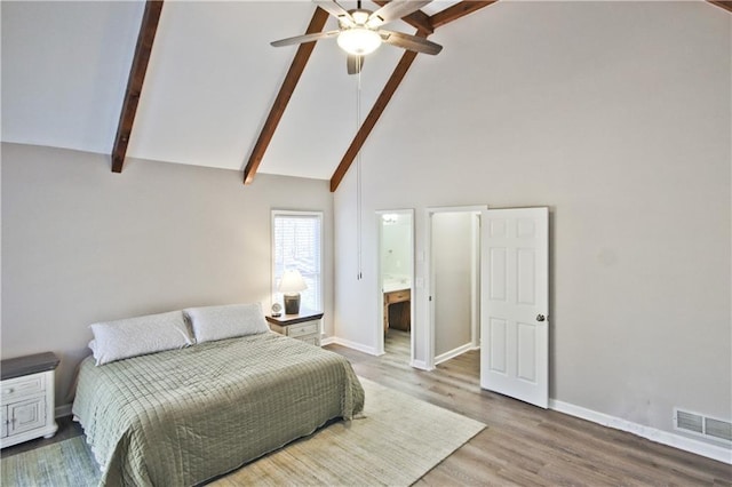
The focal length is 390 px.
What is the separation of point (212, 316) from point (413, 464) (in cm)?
265

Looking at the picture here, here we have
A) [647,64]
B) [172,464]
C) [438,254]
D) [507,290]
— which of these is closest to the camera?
[172,464]

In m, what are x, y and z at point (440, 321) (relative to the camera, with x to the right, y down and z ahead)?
(1.04, 1.08, 5.39)

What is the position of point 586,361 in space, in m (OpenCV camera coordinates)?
(2.12, 1.14, 3.76)

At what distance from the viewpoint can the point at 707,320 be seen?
3.13 m

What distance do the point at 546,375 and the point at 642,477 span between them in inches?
46.5

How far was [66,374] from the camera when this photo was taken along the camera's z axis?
3.83m

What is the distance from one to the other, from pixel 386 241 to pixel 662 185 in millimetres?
4420

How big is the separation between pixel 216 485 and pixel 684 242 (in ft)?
13.4

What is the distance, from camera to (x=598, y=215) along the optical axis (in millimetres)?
3648

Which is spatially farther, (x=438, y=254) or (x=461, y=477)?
(x=438, y=254)

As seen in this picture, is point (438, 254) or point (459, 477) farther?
point (438, 254)

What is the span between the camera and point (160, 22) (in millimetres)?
3254

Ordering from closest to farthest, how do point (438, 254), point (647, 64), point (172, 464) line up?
point (172, 464) → point (647, 64) → point (438, 254)

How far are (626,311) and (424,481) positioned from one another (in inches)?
91.9

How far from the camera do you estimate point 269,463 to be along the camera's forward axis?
301cm

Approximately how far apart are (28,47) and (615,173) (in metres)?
5.01

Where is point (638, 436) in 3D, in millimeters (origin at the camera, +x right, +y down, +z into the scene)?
(2383, 1683, 3402)

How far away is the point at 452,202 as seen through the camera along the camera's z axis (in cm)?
480

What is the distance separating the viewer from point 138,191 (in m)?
4.32

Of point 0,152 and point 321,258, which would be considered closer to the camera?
point 0,152

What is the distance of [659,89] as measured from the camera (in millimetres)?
3289

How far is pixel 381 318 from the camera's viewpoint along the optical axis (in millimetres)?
5664
